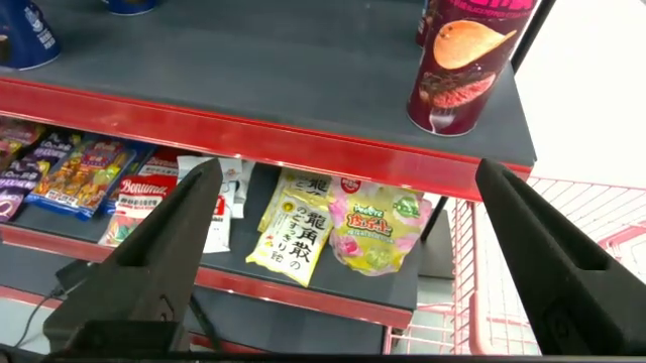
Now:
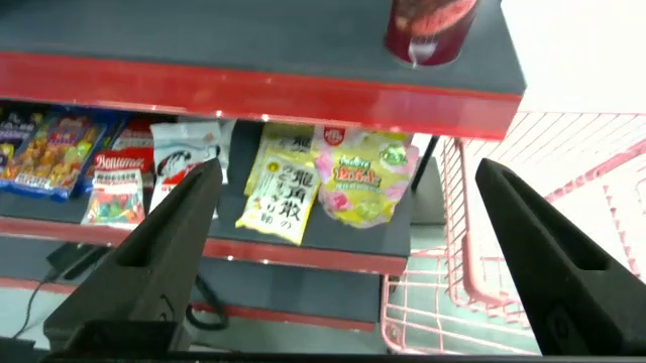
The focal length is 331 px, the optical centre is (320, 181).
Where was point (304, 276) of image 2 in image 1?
[305, 319]
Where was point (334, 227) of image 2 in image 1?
[342, 272]
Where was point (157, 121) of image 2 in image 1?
[184, 153]
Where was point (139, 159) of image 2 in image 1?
[163, 187]
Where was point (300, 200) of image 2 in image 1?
[311, 241]
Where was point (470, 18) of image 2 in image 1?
[486, 98]
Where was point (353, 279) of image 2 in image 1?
[355, 328]
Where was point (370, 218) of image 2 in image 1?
[379, 266]
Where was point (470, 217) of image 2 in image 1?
[479, 276]
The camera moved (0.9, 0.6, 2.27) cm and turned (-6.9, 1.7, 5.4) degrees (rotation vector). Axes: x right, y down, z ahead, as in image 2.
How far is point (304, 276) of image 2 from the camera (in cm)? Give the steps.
In image 1: (305, 319)
Lens distortion: small
Without the rotation = (305, 319) rotated by (6.9, -1.7, -5.4) degrees = (307, 276)
Parallax in x = 307 - 304 = 3 px, too small to triangulate
Depth by eye ≈ 99.8 cm
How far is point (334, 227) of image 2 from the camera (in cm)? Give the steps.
In image 1: (342, 272)
Lens distortion: small
Without the rotation = (342, 272) rotated by (6.9, -1.7, -5.4) degrees = (338, 228)
Parallax in x = 338 - 334 = 4 px, too small to triangulate
Depth by eye ≈ 64.8 cm
